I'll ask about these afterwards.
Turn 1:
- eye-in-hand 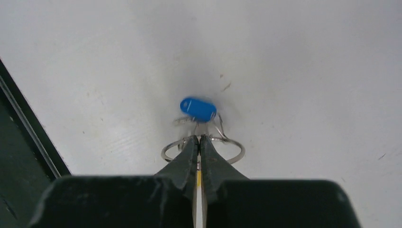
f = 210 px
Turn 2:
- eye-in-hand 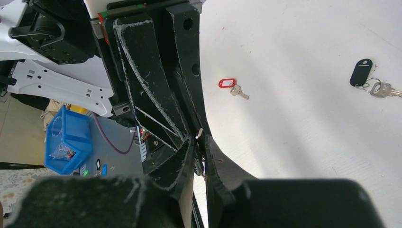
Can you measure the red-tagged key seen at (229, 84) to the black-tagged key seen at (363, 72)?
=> 254 mm.
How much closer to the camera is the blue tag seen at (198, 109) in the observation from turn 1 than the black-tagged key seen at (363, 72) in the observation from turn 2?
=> 62 mm.
